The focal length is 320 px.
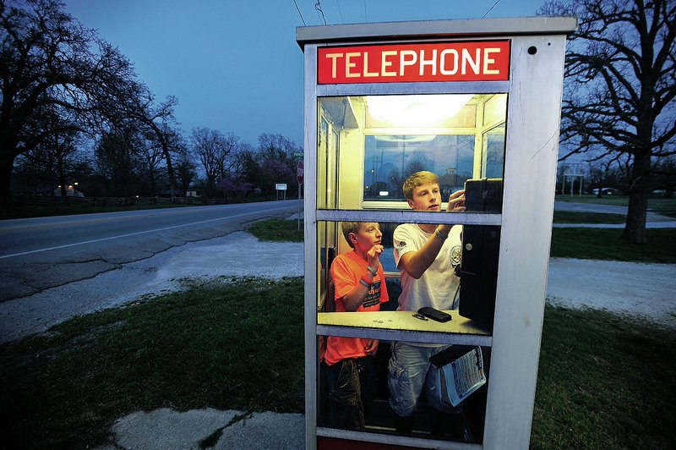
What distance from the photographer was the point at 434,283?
2660mm

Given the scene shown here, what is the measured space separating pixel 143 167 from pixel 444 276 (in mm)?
53138

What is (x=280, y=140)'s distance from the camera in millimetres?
75750

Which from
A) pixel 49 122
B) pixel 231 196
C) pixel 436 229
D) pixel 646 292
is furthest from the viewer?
pixel 231 196

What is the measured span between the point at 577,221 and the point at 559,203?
2527 cm

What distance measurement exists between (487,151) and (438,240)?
1.04 metres

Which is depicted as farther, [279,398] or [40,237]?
[40,237]

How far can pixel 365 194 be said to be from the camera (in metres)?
3.15

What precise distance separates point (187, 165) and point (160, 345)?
54.4 m

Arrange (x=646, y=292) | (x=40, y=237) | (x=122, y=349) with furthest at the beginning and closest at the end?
(x=40, y=237)
(x=646, y=292)
(x=122, y=349)

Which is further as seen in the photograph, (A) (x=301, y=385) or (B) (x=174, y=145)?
(B) (x=174, y=145)

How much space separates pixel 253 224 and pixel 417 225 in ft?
49.8

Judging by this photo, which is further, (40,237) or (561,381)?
(40,237)

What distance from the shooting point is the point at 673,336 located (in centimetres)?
441

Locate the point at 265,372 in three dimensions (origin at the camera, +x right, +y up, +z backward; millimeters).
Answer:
(-772, -1575, -3430)

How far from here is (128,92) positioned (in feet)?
60.8

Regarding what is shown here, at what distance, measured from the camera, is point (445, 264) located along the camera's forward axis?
2.63 meters

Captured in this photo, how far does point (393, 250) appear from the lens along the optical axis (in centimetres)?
294

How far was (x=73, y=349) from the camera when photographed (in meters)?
3.91

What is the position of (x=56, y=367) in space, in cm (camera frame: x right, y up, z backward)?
(-308, -156, -351)

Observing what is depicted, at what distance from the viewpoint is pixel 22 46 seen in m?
17.5

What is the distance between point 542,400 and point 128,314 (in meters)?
5.54

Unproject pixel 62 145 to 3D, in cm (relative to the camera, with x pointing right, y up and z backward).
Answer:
(-2121, 607, -2469)
